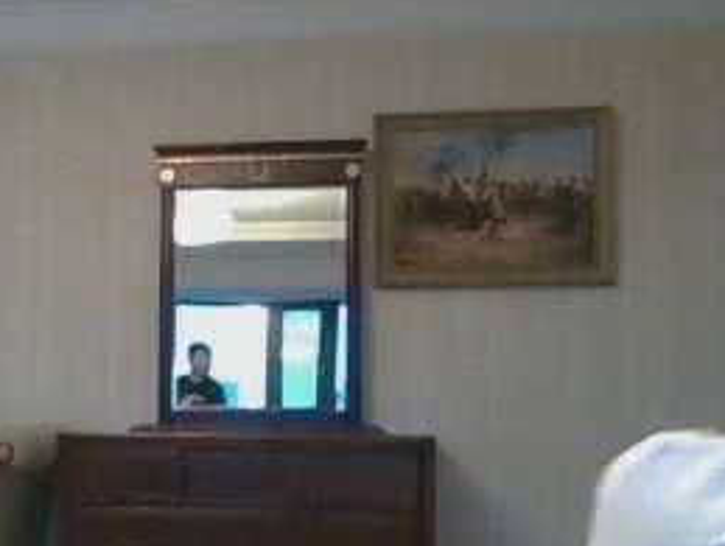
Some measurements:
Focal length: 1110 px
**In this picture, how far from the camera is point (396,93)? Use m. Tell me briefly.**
Point (396,93) is at a depth of 3.89 meters.

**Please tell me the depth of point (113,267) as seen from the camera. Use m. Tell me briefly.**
Measured from the camera, point (113,267) is 3.83 meters away.

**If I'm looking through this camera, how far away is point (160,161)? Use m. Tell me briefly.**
From the viewpoint of this photo, point (160,161) is 3.80 meters away.

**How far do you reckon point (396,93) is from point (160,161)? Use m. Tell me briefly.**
The distance of point (396,93) from point (160,161) is about 0.84 meters.

